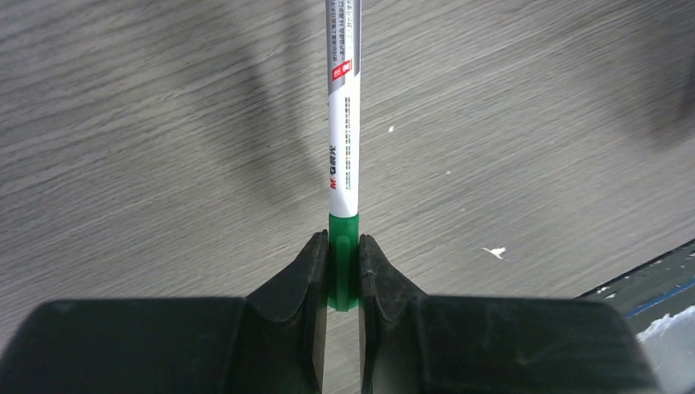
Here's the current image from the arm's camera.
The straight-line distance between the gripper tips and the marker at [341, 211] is 29 mm.
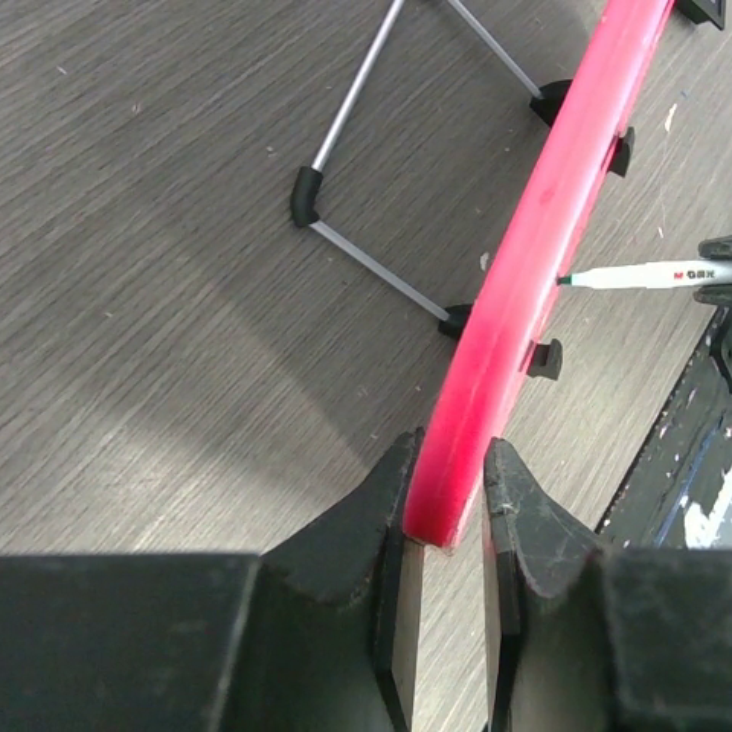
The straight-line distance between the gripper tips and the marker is 149 mm.
